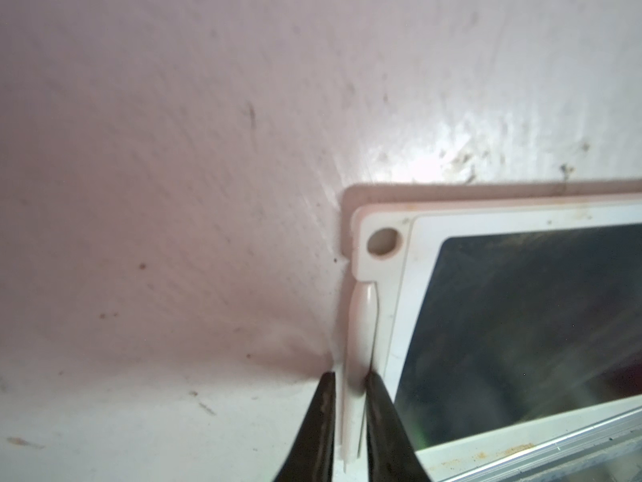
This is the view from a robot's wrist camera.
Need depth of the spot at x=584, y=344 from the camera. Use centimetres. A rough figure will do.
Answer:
11 centimetres
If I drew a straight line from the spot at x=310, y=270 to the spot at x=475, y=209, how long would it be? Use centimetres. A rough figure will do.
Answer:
4 centimetres
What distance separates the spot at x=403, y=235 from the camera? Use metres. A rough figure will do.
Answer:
0.06 metres
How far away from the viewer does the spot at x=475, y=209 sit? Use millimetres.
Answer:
60 millimetres
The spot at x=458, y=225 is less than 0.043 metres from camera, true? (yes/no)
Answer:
No
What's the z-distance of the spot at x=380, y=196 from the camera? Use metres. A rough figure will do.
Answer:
0.06 metres
